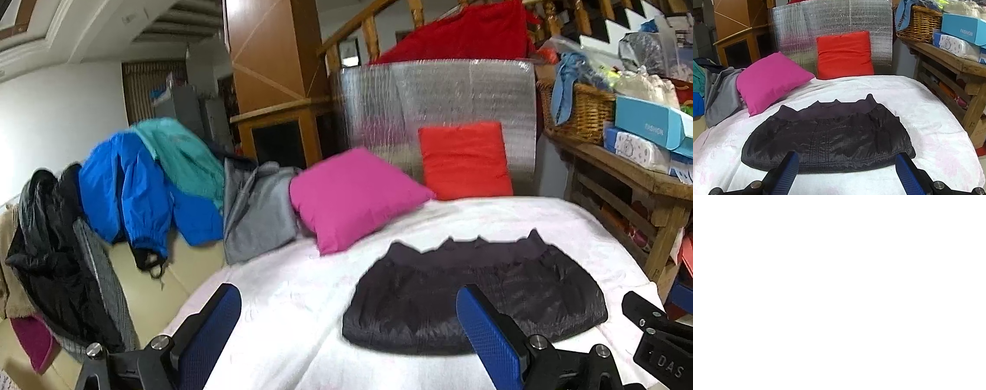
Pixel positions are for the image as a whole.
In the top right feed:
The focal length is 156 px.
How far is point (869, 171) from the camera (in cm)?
40.7
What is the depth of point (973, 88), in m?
0.53
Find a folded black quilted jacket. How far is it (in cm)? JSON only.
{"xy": [827, 139], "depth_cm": 42.8}
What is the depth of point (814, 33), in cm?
112.8
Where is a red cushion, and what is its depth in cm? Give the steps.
Pixel: (844, 54)
Edge pixels: (817, 58), (871, 52)
Size in the image = √((871 - 817)² + (58 - 52)²) = 54 px
Real size ≈ 40.4 cm
Distance = focal length × real size / size in the image = 156 × 40.4 / 54 = 116.7 cm
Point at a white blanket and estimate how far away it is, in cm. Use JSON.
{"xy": [931, 125], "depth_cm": 54.3}
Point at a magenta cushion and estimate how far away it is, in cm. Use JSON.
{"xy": [770, 82], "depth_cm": 72.4}
